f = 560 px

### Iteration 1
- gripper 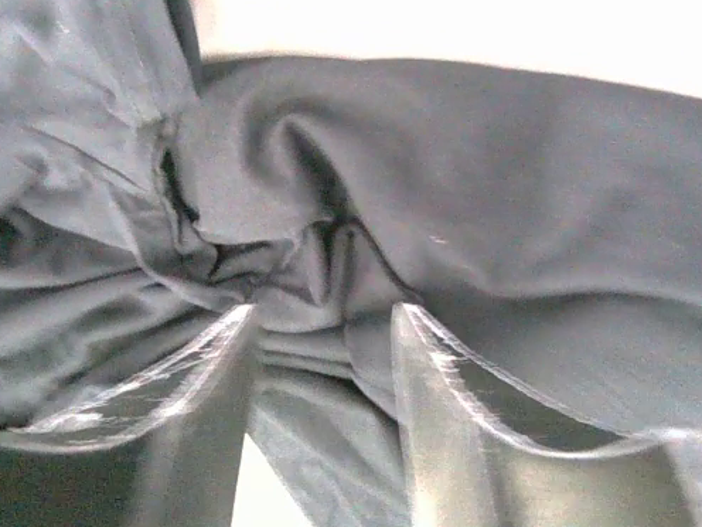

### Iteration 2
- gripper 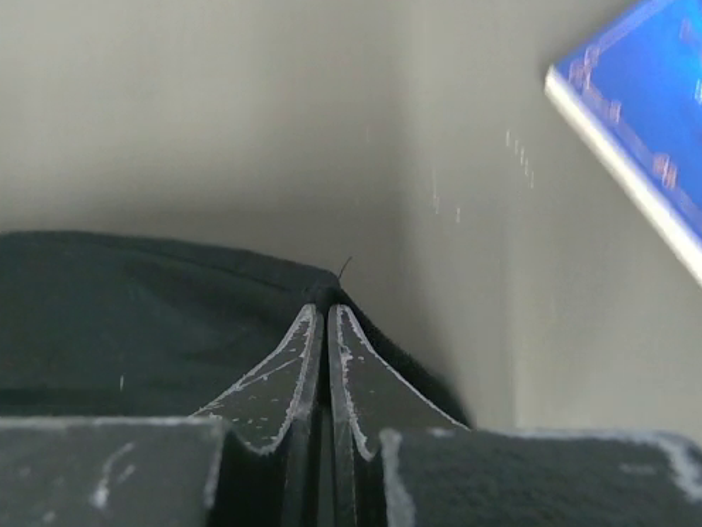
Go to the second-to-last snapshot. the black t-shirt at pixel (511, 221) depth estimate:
0.201 metres
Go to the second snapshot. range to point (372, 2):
0.310 metres
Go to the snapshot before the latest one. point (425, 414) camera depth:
0.093 metres
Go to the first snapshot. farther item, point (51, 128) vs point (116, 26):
Point (51, 128)
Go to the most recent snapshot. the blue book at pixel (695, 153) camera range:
0.255 metres
